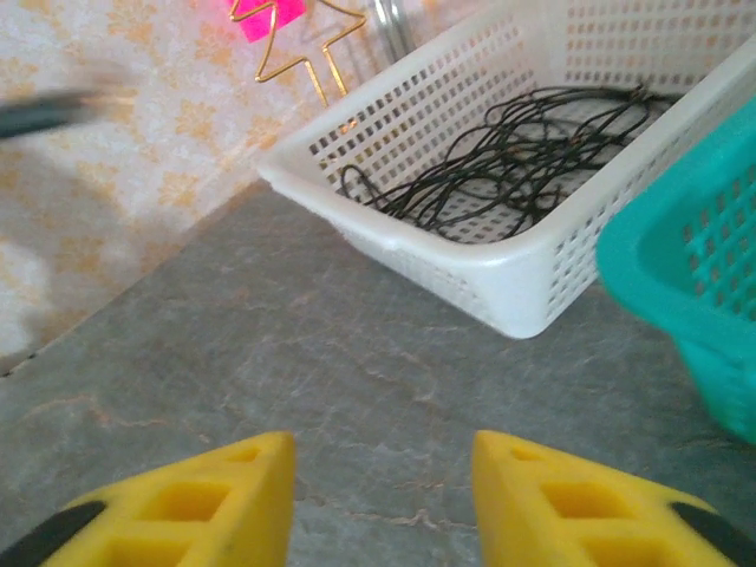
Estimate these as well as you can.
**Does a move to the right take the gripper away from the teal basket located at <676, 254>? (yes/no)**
No

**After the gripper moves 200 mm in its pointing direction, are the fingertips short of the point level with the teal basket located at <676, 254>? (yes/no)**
No

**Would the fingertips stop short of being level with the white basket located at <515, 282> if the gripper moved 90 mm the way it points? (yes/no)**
Yes

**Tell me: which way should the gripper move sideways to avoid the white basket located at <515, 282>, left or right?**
Left

